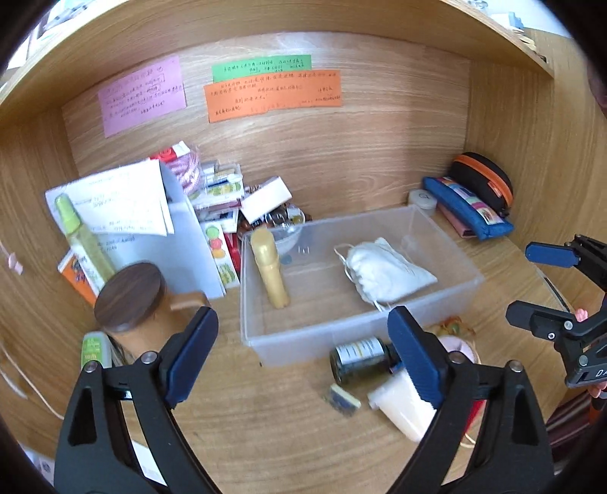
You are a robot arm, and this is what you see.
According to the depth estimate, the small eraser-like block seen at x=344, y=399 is 175 mm from the camera.
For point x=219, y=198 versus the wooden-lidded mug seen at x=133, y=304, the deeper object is point x=219, y=198.
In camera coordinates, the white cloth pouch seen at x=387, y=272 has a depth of 255 mm.
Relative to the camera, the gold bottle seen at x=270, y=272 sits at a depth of 248 mm.
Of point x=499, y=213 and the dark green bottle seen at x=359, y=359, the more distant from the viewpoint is point x=499, y=213.
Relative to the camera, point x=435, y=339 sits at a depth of 76 mm.
